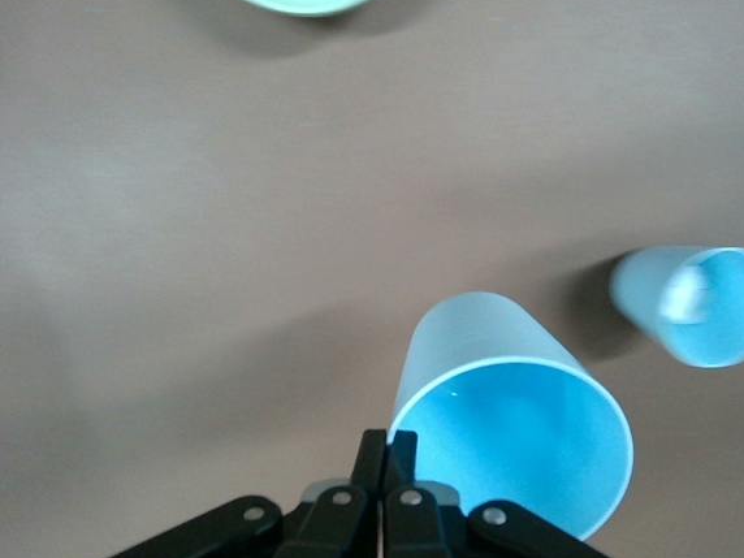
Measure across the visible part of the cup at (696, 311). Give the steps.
True size ≈ 7.3 cm
Endpoints: (695, 365), (699, 247)
Size in pixels = sqrt((699 - 695)^2 + (365 - 247)^2) = 118 px
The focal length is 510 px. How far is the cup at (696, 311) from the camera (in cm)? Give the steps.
Depth = focal length * true size / size in pixels = 510 * 7.3 / 118 = 31.6 cm
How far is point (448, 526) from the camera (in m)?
0.116
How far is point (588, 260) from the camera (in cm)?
37.5
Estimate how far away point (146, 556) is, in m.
0.098
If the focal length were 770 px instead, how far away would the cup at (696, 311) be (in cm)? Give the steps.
Depth = focal length * true size / size in pixels = 770 * 7.3 / 118 = 47.6 cm
